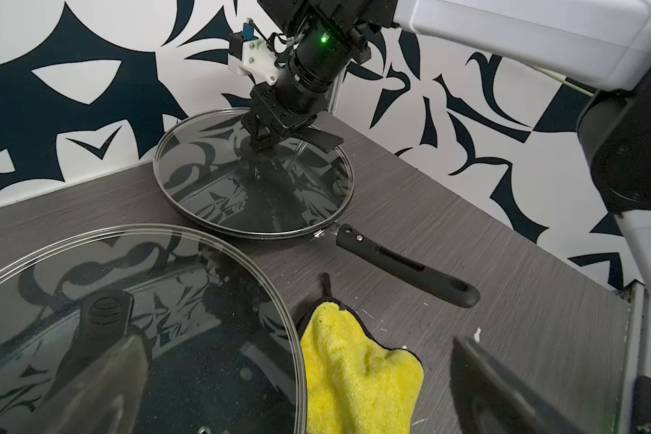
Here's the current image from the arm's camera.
The straight-line distance between the gripper tips and the yellow cloth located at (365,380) is 27.5 cm.
